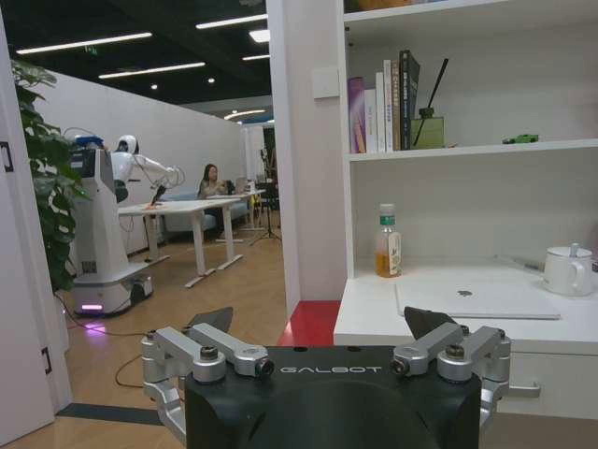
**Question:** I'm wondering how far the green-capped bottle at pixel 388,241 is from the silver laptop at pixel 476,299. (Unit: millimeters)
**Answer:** 279

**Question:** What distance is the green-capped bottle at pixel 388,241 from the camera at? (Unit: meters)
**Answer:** 1.008

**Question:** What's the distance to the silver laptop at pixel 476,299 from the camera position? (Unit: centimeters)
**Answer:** 80.5

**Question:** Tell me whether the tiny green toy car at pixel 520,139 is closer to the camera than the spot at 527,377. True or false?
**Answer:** false

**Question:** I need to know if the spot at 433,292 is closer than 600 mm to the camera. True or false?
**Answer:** false

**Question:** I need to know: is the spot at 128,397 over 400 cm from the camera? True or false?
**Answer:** false

